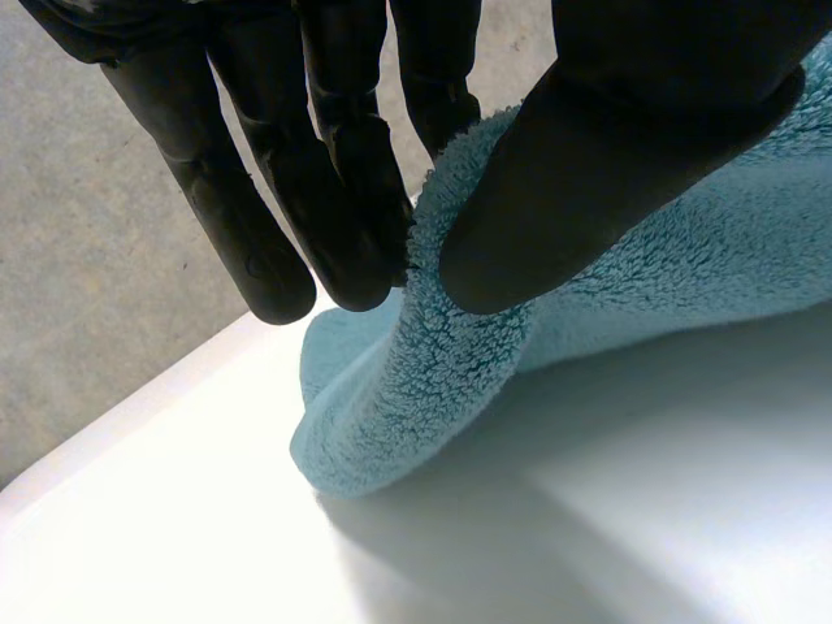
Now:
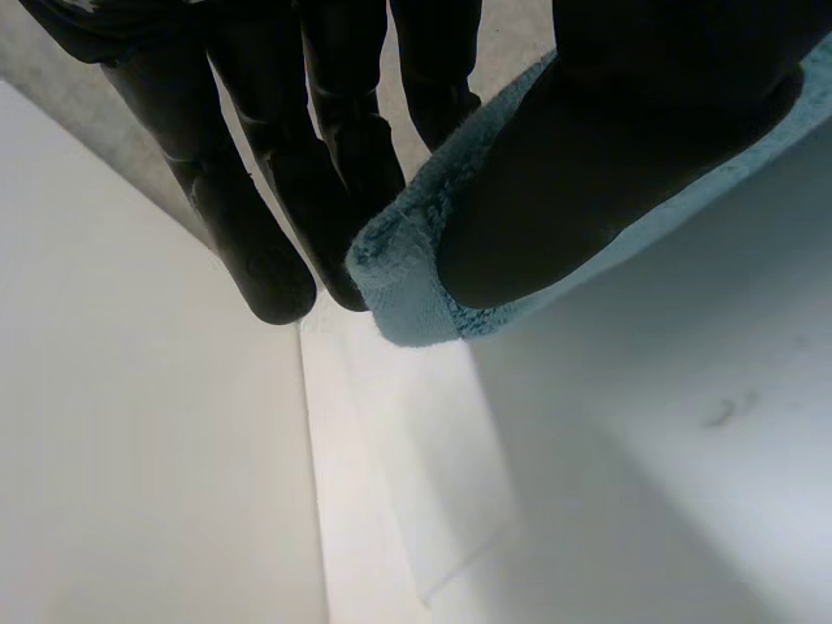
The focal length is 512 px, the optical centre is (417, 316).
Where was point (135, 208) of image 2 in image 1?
out of view
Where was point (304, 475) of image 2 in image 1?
out of view
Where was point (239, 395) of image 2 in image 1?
out of view
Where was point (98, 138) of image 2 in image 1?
out of view
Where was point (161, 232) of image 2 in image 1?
out of view
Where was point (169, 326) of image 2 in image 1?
out of view
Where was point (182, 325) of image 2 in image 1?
out of view
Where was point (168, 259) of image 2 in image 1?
out of view
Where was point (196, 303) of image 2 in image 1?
out of view
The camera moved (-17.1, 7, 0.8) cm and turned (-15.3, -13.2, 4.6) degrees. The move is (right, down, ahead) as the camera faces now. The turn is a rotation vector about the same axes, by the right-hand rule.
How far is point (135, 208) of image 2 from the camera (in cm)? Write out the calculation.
In image 1: out of view, so can't triangulate
Depth by eye ~ 61.3 cm
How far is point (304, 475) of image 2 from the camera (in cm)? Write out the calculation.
In image 1: out of view, so can't triangulate
Depth by eye ~ 47.1 cm
